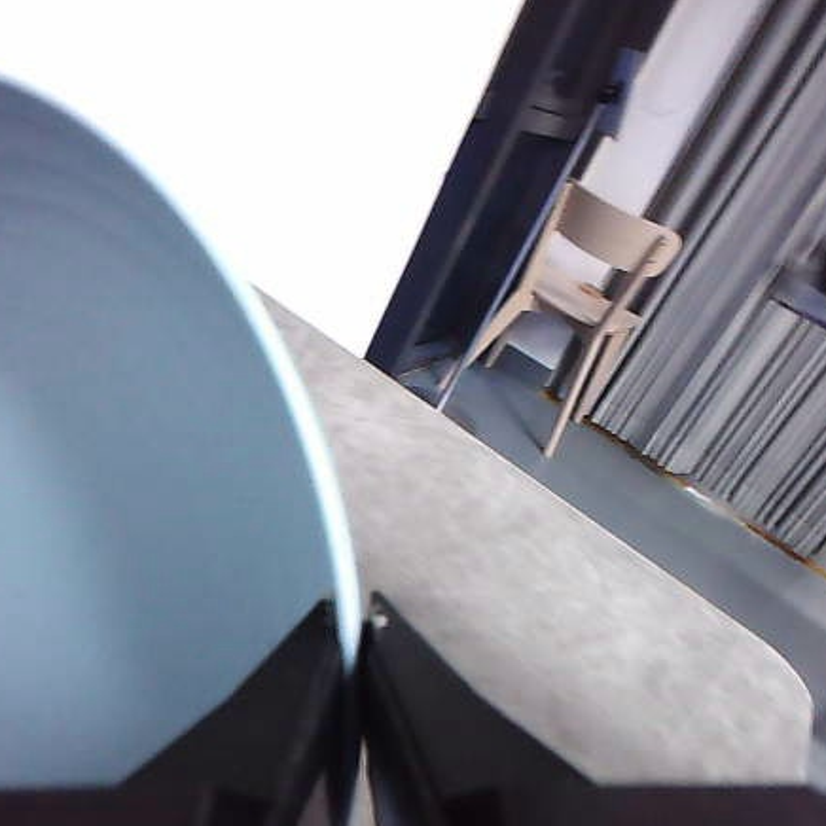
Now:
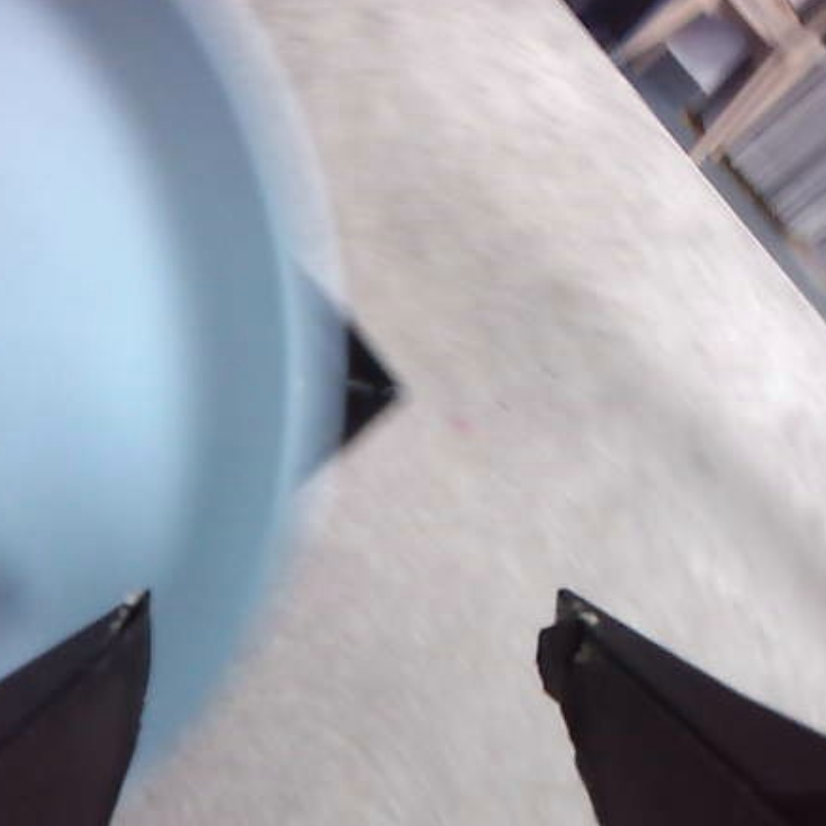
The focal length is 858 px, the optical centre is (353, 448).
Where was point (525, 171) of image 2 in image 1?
[352, 508]
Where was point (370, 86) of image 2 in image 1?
hidden
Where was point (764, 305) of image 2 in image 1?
[600, 569]
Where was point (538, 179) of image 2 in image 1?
[366, 512]
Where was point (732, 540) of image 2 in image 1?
hidden
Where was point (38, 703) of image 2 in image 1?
on the gripper
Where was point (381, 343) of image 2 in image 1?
hidden
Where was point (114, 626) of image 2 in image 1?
on the gripper
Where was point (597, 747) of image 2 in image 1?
on the gripper
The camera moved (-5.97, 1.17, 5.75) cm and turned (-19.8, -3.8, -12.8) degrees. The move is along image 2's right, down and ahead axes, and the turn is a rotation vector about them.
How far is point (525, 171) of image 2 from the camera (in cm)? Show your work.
Match in image 1: (352, 508)
Lens distortion: small
Corrected for the turn = (352, 508) rotated by (19.8, 3.8, 12.8) degrees = (430, 212)
Disparity in x = 430 - 525 = -95 px
Pixels from centre = 430 - 353 = 77 px
Depth = (focal length * move right - pixels from centre * move ahead) / disparity = (858 * (-5.97) - 77 * 5.75) / (-95) = (-5122.26 - 442.75) / (-95) = -5565.01 / (-95) = 58.6 cm
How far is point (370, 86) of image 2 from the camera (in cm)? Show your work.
Match in image 1: hidden, so can't triangulate
Estimated depth ~ 53.7 cm
